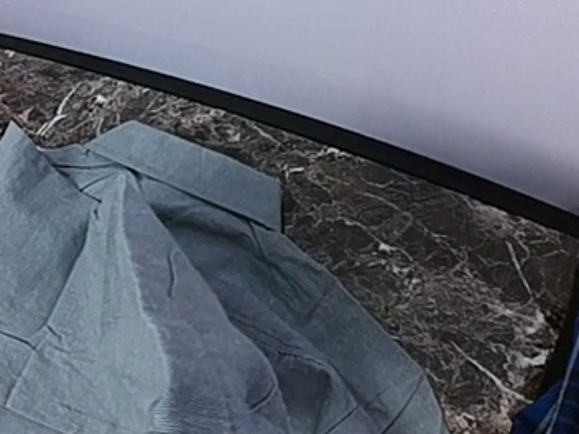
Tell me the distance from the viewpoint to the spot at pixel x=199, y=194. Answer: ~40.0cm
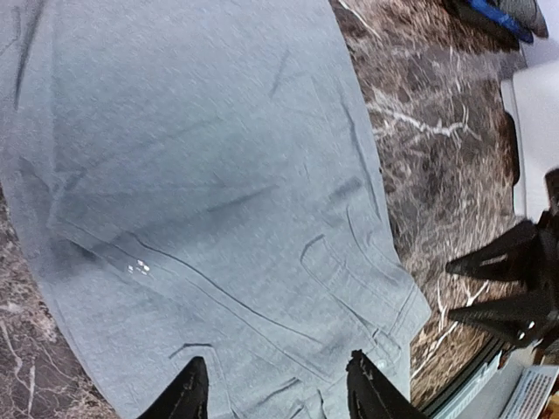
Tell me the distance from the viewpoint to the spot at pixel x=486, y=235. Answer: ~32.1cm
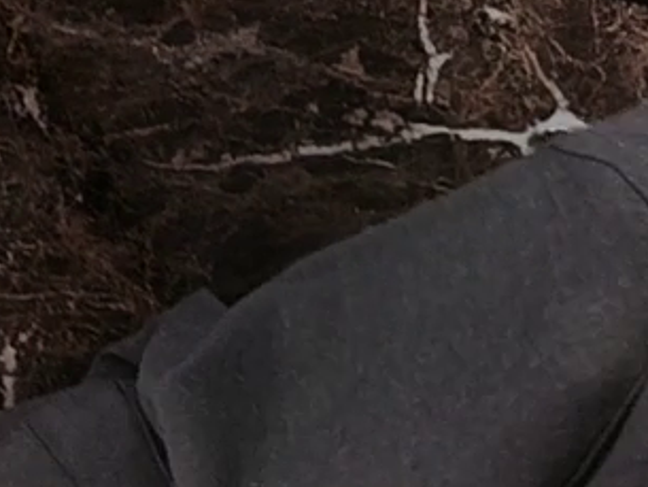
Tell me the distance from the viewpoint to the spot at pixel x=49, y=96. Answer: ~32.8cm
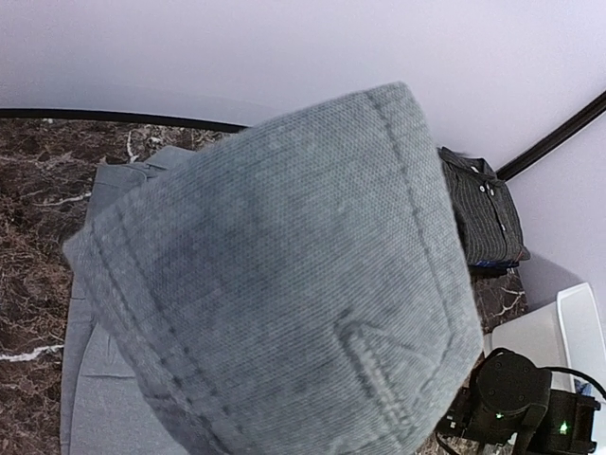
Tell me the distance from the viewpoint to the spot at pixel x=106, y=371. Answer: ~26.5cm
